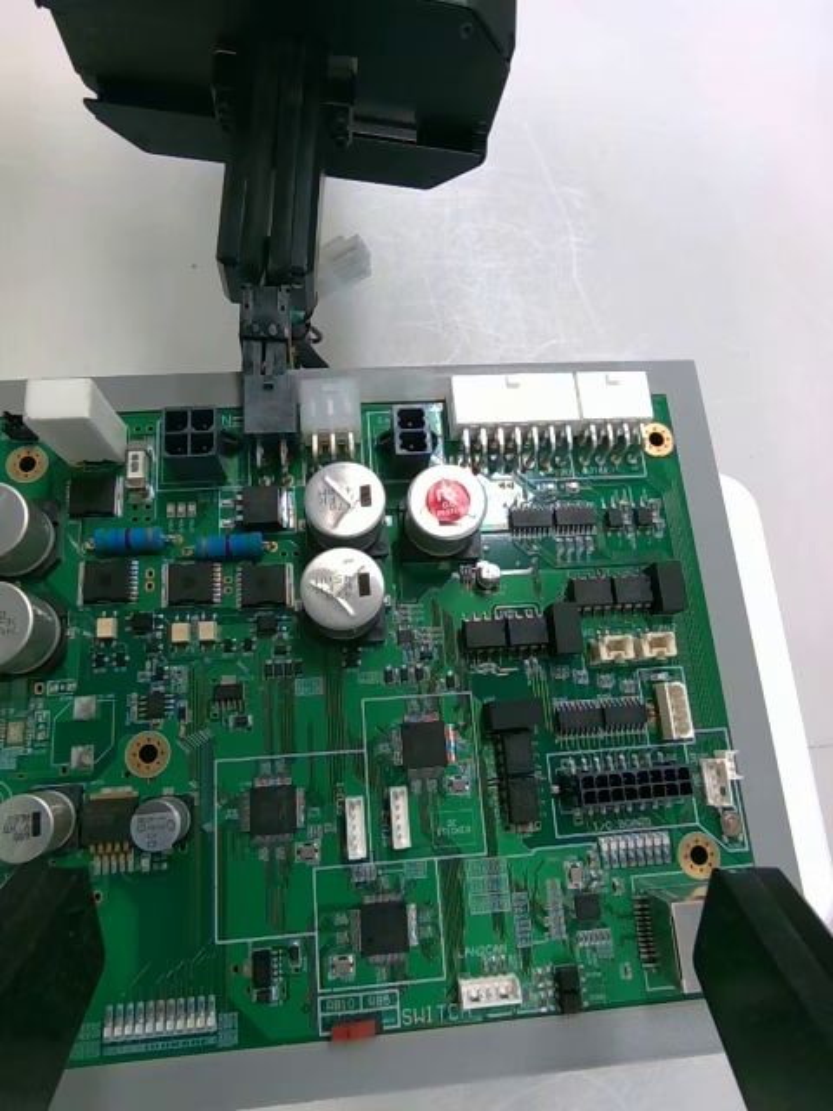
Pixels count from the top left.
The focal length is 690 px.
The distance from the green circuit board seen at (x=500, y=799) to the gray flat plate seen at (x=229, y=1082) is 7.6 cm.
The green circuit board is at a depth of 14.8 cm.
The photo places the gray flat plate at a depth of 13.1 cm.
